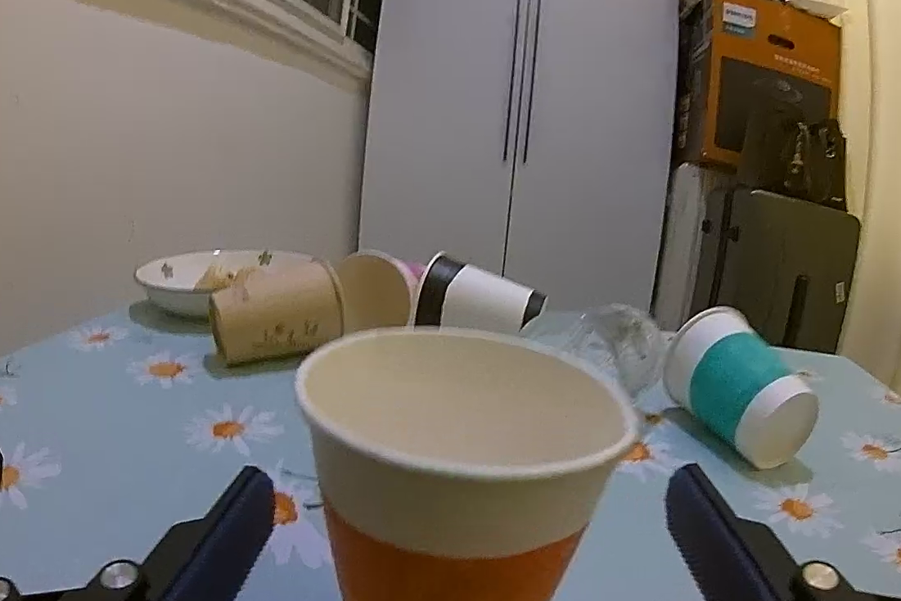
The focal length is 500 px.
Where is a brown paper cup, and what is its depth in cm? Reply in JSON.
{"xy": [279, 311], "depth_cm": 32.3}
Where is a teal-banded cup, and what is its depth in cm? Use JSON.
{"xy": [720, 370], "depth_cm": 26.9}
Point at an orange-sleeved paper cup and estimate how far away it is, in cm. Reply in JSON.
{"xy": [452, 477], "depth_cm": 7.9}
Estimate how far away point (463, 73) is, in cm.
148.1
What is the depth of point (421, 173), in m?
1.596
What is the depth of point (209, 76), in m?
0.794
